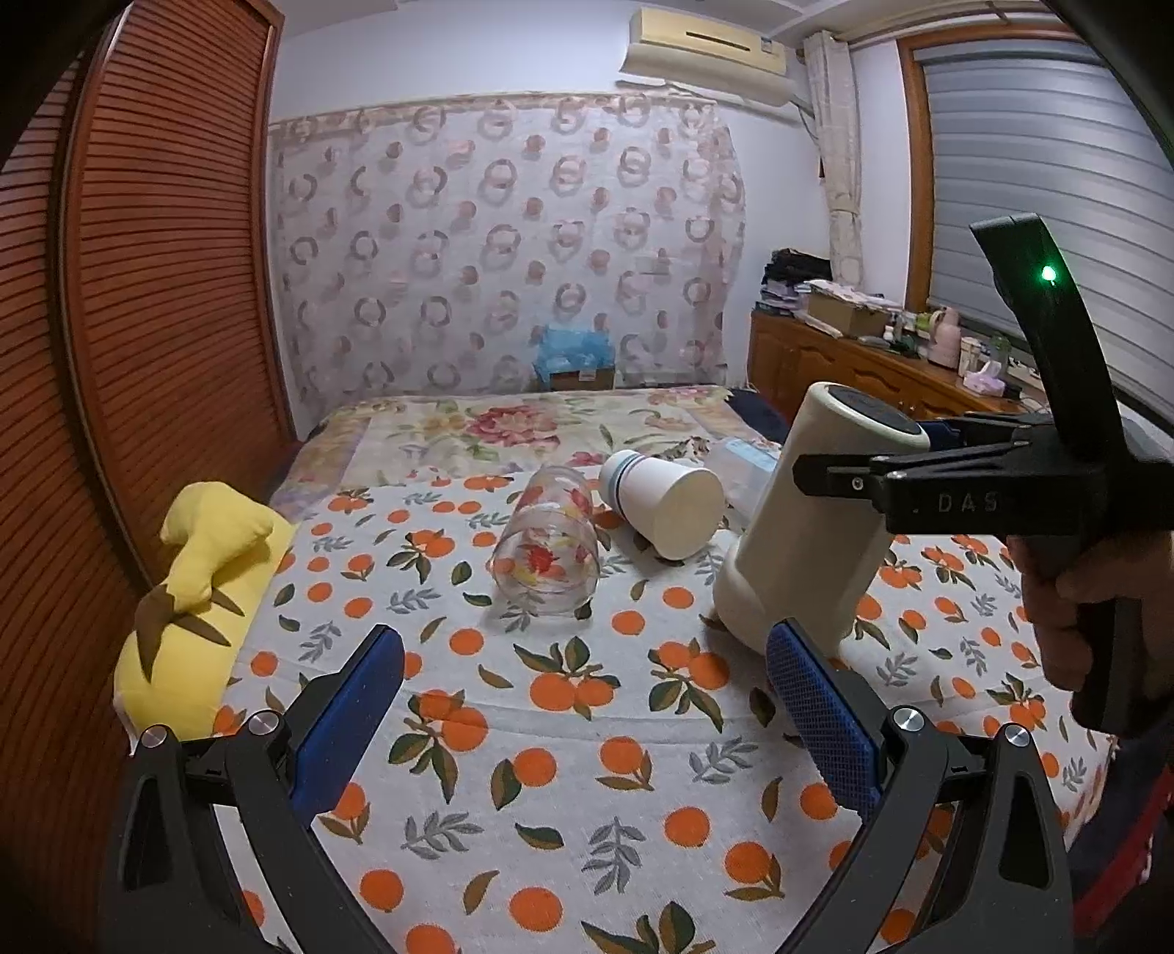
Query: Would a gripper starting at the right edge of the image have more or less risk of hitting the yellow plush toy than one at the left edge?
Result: less
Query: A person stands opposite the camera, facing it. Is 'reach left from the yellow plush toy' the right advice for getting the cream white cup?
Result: yes
